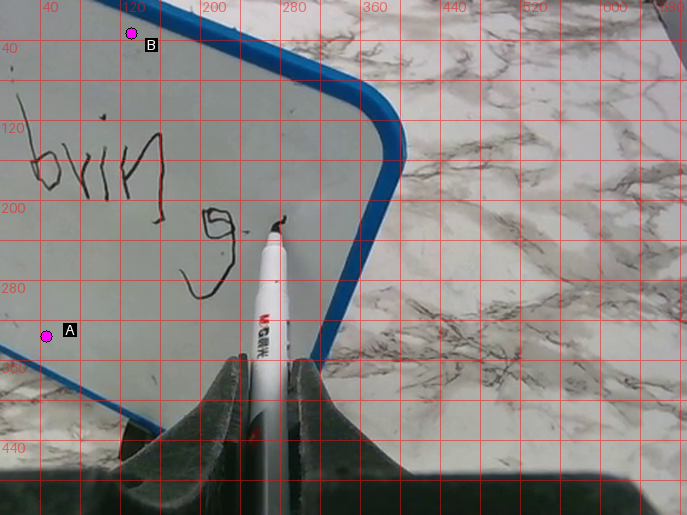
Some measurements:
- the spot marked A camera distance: 277 millimetres
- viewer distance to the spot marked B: 168 millimetres
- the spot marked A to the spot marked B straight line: 175 millimetres
